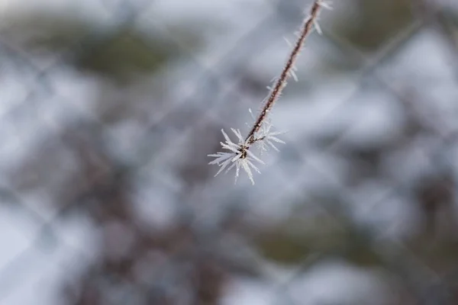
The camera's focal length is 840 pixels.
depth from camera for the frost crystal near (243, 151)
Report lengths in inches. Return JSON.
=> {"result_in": 8.2}
